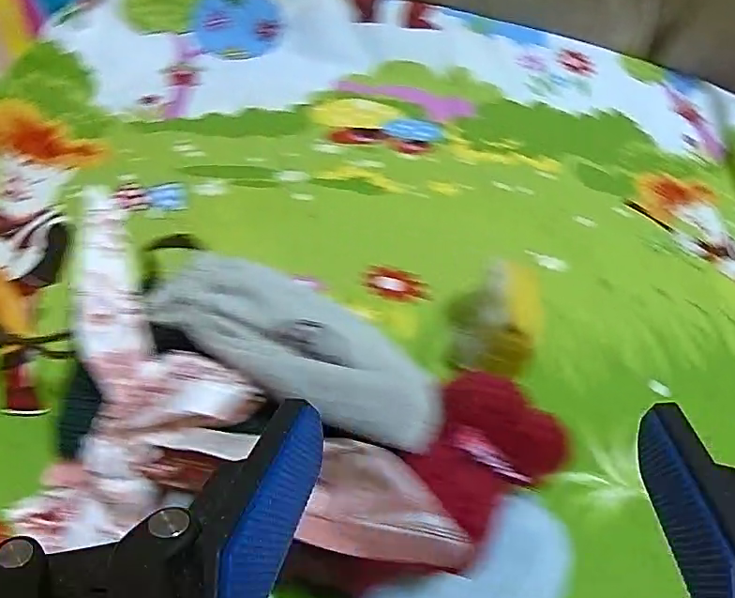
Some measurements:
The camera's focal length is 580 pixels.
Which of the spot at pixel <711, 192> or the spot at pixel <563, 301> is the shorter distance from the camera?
the spot at pixel <563, 301>
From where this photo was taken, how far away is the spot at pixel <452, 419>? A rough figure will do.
about 9 inches
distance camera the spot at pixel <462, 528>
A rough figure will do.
about 8 inches
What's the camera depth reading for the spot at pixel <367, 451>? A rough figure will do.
about 7 inches
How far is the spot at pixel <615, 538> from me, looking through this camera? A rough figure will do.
about 11 inches
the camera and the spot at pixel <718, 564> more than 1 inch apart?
yes
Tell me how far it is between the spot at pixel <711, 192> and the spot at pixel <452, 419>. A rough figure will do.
about 19 inches
